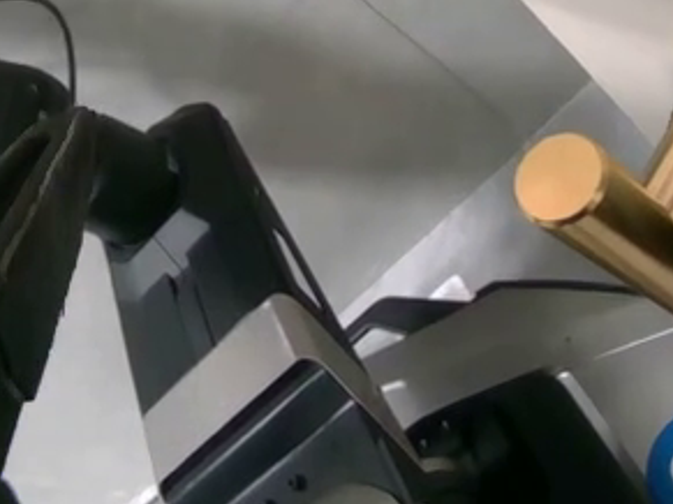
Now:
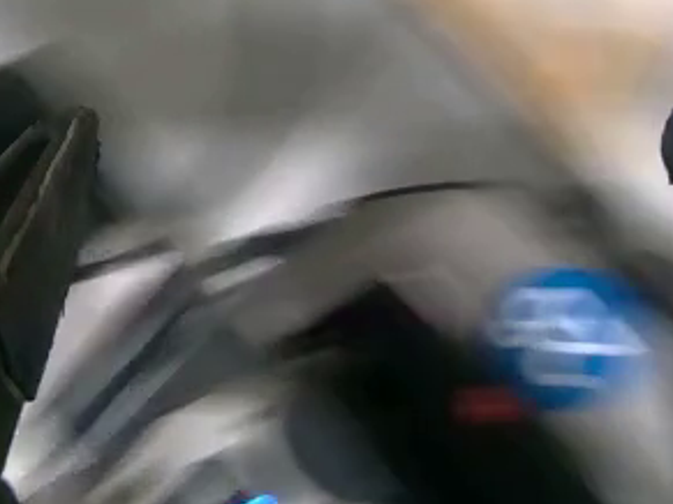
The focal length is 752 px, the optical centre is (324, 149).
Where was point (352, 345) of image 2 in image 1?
[481, 441]
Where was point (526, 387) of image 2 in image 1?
out of view
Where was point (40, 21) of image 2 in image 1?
[203, 70]
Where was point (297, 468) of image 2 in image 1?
out of view
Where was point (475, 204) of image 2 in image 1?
[632, 315]
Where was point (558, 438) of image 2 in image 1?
out of view
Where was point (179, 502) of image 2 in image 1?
out of view
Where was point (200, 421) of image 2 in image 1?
out of view
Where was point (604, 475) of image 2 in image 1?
out of view
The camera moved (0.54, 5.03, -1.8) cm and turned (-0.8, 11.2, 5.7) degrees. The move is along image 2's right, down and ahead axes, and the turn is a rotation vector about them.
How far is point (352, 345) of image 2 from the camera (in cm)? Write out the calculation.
Match in image 1: (481, 441)
Lens distortion: small
Corrected for the turn = (481, 441) rotated by (0.8, -11.2, -5.7) degrees = (358, 413)
Disparity in y = 413 − 345 = 68 px
Pixels from centre = 413 − 149 = 264 px
Depth = (focal length × move down − pixels from centre × move ahead) ÷ disparity = (752 × 5.03 − 264 × (-1.8)) ÷ 68 = (3782.56 − (-475.2)) ÷ 68 = 4257.76 ÷ 68 = 62.6 cm
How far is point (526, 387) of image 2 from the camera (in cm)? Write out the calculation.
Match in image 1: out of view, so can't triangulate
Depth ≈ 52.9 cm
